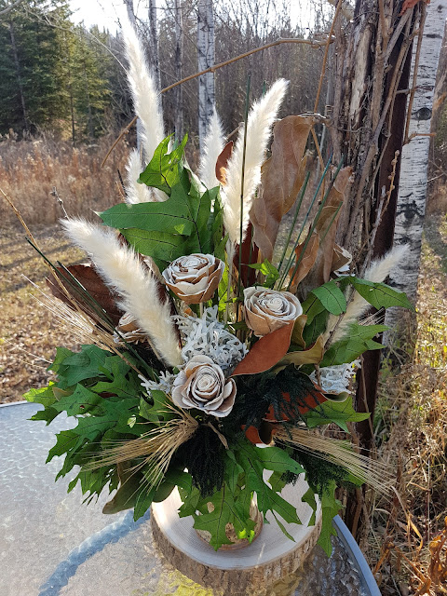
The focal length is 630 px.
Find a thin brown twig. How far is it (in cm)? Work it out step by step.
Pixel: (218, 67)
Opposite edges: (101, 164), (330, 37)
Apparent size = sqrt((330 - 101)**2 + (164 - 37)**2) = 262 px
True size ~ 41.3 cm
Distance from the camera = focal length * true size / apparent size = 630 * 41.3 / 262 = 99.3 cm
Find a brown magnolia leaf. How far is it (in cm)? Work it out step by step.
Pixel: (279, 181)
Opposite edges: (263, 255), (298, 115)
Apparent size = sqrt((298 - 263)**2 + (255 - 115)**2) = 144 px
True size ~ 16.1 cm
Distance from the camera = focal length * true size / apparent size = 630 * 16.1 / 144 = 70.4 cm
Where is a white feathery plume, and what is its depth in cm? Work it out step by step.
Pixel: (252, 160)
Opposite edges: (230, 240), (280, 78)
Apparent size = sqrt((280 - 230)**2 + (240 - 78)**2) = 170 px
True size ~ 18.7 cm
Distance from the camera = focal length * true size / apparent size = 630 * 18.7 / 170 = 69.3 cm
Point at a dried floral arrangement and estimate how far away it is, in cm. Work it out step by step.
Pixel: (215, 328)
Opposite edges: (211, 544), (215, 115)
Apparent size = sqrt((215 - 211)**2 + (544 - 115)**2) = 429 px
True size ~ 48.2 cm
Distance from the camera = focal length * true size / apparent size = 630 * 48.2 / 429 = 70.8 cm
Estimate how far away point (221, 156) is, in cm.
80.1
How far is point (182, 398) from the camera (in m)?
0.669
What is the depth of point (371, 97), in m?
0.985
